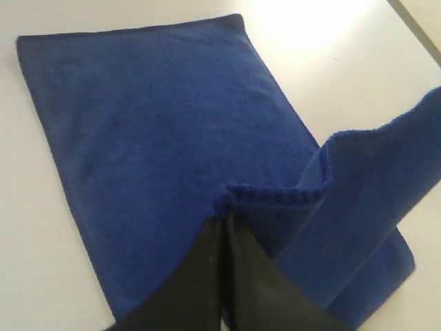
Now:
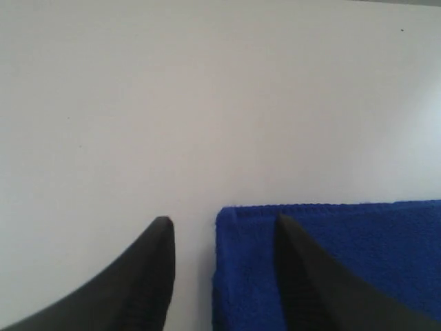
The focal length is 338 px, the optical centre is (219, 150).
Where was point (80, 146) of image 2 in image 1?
out of view
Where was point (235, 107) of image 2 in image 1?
out of view
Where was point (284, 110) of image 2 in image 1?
out of view
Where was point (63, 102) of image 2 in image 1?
out of view
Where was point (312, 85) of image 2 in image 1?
out of view
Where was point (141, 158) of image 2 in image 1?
out of view
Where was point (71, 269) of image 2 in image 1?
out of view
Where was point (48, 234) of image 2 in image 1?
out of view
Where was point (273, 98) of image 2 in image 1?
out of view
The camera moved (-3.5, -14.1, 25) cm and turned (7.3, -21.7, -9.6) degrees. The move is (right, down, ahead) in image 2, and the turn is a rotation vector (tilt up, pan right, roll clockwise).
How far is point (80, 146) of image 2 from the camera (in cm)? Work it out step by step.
Same point in image 1: out of view, so can't triangulate
Estimated depth ≈ 20.7 cm
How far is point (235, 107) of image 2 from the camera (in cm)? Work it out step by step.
Same point in image 1: out of view, so can't triangulate
Estimated depth ≈ 22.9 cm
